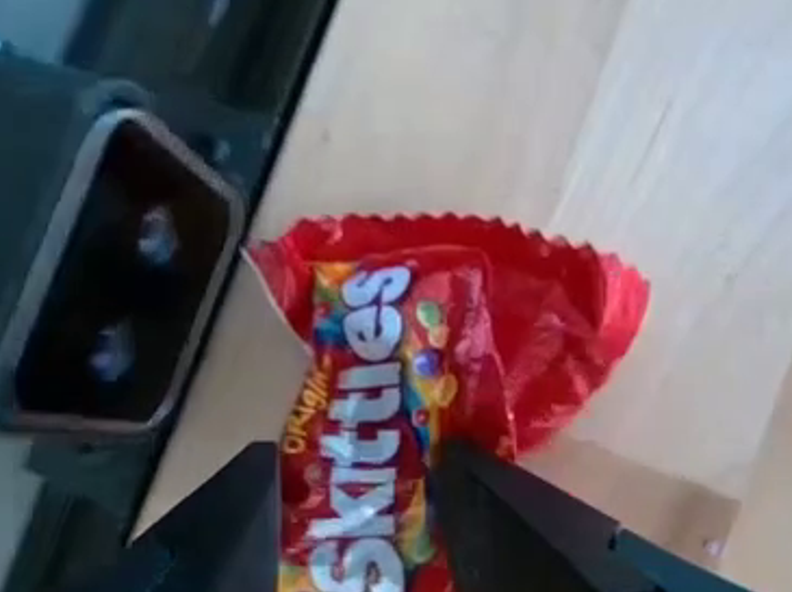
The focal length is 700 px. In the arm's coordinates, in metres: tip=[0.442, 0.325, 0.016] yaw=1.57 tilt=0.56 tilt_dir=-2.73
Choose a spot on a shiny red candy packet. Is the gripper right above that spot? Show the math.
Shiny red candy packet: pixel (467, 319)
Where the gripper would land: (373, 467)
Offset right in the picture ≈ 0.015 m
Offset up in the picture ≈ 0.023 m
Picture right, in the arm's axes = (cos(yaw), sin(yaw)) = (cos(1.57), sin(1.57)) = (0.001, 1.000)
Picture up, in the arm's axes = (-sin(yaw), cos(yaw)) = (-1.000, 0.001)
Move = offset right × picture right + offset up × picture up = 0.015 × (0.001, 1.000) + 0.023 × (-1.000, 0.001) = (-0.023, 0.015) m
New position = tip + move = (0.442, 0.325) + (-0.023, 0.015) = (0.419, 0.340) m
Distance to move = √((-0.023)² + 0.015²) = 0.027 m
Lined up (within 0.02 m)? 0.027 ≥ 0.02, so no
